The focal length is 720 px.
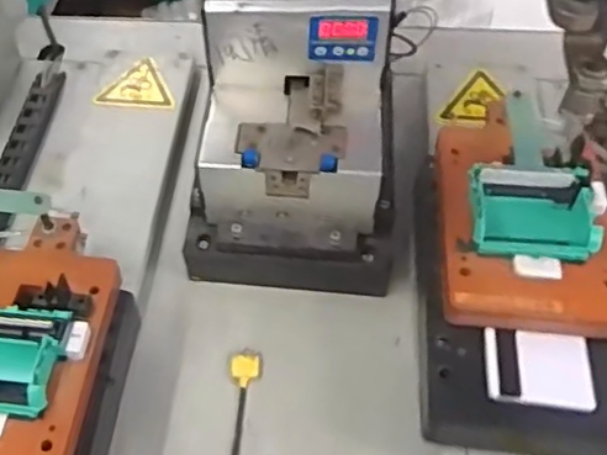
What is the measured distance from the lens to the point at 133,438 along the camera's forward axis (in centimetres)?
47.5

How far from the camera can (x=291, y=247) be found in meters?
0.52

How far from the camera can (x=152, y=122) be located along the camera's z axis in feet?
2.06

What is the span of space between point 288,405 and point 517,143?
23.0cm

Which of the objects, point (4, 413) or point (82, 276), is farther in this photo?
point (82, 276)

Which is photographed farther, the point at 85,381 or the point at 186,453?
the point at 186,453

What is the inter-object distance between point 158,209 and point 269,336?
142 millimetres

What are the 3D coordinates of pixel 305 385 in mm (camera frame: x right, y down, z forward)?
(-2, 107, 503)

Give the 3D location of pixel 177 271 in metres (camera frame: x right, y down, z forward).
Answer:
(-0.101, 0.035, 0.559)

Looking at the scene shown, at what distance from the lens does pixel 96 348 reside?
1.375ft

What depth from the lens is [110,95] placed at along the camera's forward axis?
64.5cm

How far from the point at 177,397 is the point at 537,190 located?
0.27 metres

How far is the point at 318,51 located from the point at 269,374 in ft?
0.74

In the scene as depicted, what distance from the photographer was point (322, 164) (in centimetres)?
47.8

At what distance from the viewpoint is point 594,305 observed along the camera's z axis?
443 mm

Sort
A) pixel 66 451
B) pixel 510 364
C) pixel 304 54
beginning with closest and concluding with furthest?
pixel 66 451 < pixel 510 364 < pixel 304 54

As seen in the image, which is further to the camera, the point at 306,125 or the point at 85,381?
the point at 306,125

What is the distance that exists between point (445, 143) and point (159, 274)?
233 mm

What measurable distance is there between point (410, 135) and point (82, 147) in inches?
11.26

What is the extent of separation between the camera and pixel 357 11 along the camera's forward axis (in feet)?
1.54

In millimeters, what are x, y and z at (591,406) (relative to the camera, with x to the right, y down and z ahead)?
(155, 98, 430)

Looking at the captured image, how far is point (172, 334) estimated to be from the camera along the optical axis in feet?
1.71

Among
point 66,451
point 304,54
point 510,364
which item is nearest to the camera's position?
point 66,451
